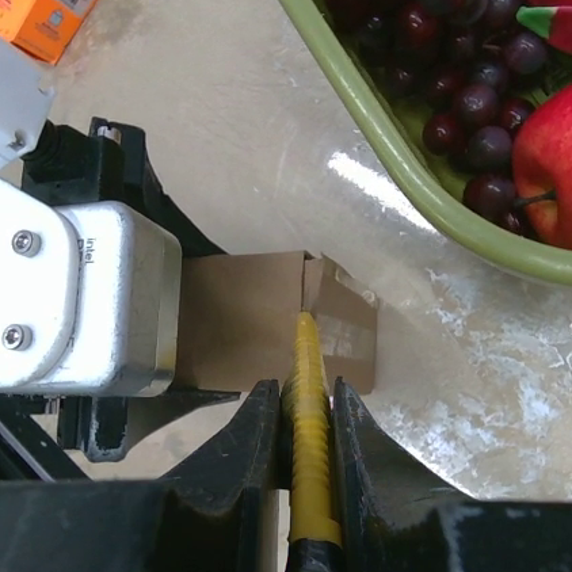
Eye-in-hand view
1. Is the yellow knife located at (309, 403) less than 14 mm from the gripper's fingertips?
no
